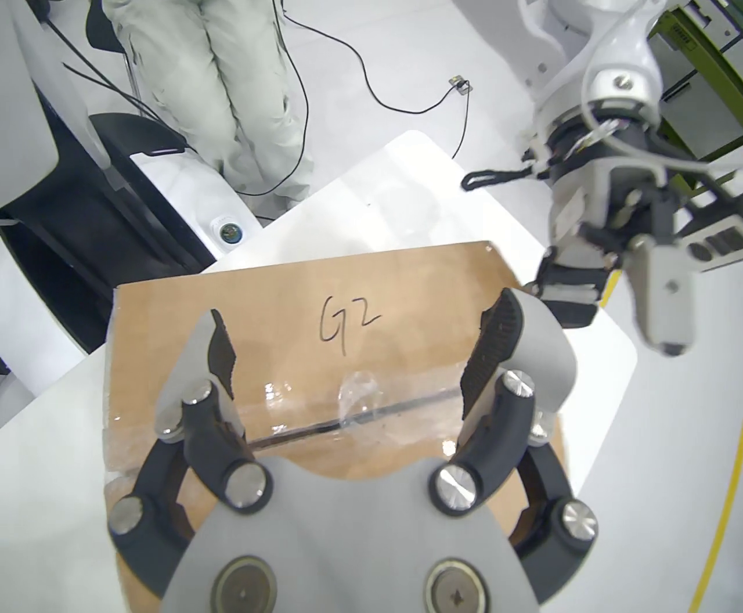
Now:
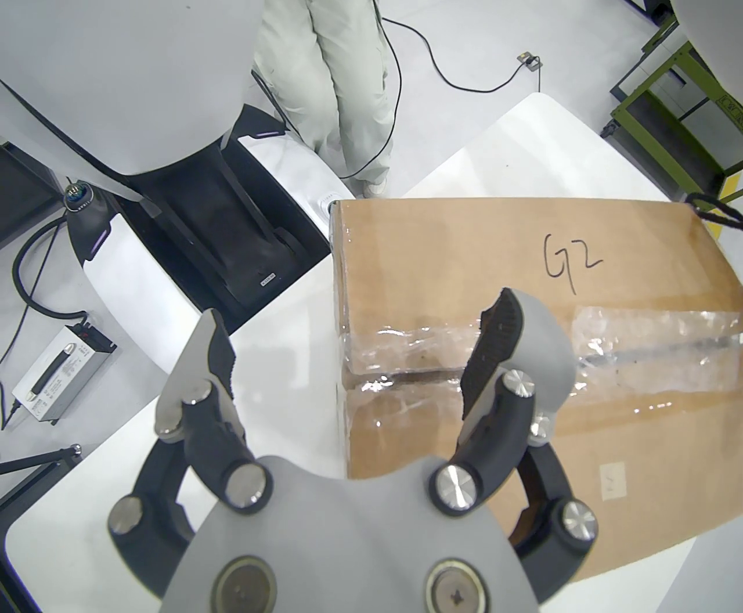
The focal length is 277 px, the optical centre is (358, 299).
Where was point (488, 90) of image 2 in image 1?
[417, 111]
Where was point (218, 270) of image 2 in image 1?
[102, 294]
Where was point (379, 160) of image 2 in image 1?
[294, 178]
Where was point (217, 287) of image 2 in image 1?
[102, 310]
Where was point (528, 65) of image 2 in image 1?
[459, 88]
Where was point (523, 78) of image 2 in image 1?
[452, 101]
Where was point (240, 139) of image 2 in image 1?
[132, 156]
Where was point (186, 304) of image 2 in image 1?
[60, 331]
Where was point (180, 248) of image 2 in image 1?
[63, 270]
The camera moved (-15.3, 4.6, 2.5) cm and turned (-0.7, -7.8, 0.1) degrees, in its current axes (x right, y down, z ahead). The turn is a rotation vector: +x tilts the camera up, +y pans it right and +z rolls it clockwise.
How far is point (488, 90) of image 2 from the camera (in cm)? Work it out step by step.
Same point in image 1: (417, 111)
Lens distortion: too large to triangulate
Estimated depth ~ 122.9 cm
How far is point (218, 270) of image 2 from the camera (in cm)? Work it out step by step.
Same point in image 1: (102, 294)
Lens distortion: too large to triangulate
Estimated depth ~ 61.7 cm
